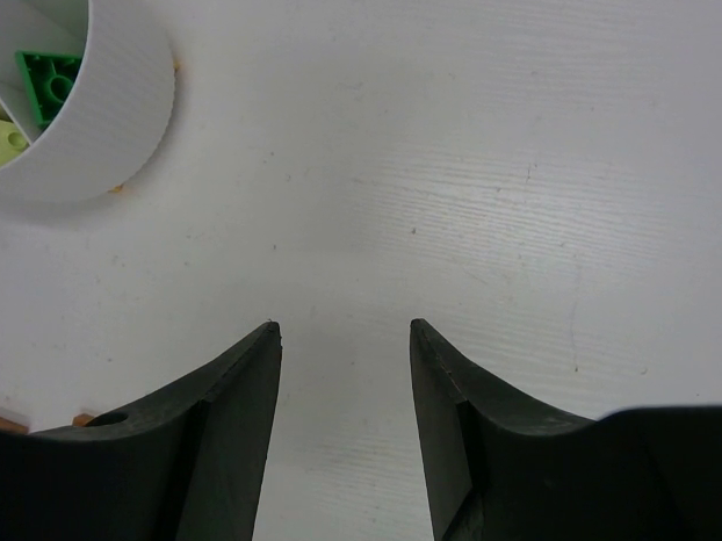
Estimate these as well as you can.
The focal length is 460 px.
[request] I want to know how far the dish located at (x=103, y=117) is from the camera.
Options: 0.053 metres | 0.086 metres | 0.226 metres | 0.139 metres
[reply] 0.226 metres
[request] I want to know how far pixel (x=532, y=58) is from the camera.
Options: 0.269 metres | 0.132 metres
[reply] 0.269 metres
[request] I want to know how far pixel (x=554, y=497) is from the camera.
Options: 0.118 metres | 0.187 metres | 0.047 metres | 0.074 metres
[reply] 0.047 metres
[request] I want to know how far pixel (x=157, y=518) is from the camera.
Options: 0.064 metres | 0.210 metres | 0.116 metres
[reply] 0.064 metres
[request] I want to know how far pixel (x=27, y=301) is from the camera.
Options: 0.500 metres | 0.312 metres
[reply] 0.312 metres
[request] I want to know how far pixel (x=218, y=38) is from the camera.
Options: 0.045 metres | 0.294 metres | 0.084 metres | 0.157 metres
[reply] 0.294 metres
